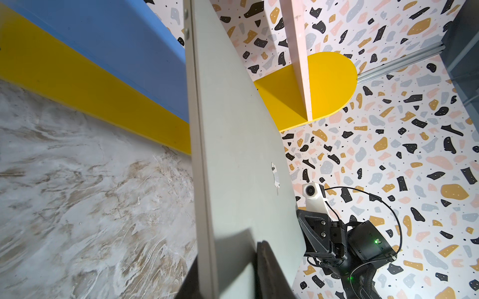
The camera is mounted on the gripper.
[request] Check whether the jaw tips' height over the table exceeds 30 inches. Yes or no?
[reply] No.
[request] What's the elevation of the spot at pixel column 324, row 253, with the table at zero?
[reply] 13.8 inches.
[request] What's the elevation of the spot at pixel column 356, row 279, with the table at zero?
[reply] 15.5 inches.
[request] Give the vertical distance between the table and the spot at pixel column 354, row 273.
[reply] 15.5 inches.
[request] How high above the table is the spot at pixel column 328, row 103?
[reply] 17.4 inches.
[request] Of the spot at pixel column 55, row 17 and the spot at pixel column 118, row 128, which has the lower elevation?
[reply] The spot at pixel column 118, row 128.
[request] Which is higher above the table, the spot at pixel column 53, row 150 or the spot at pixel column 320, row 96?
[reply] The spot at pixel column 320, row 96.
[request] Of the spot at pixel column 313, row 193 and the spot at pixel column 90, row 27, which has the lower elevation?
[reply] The spot at pixel column 90, row 27.
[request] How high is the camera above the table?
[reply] 14.3 inches.
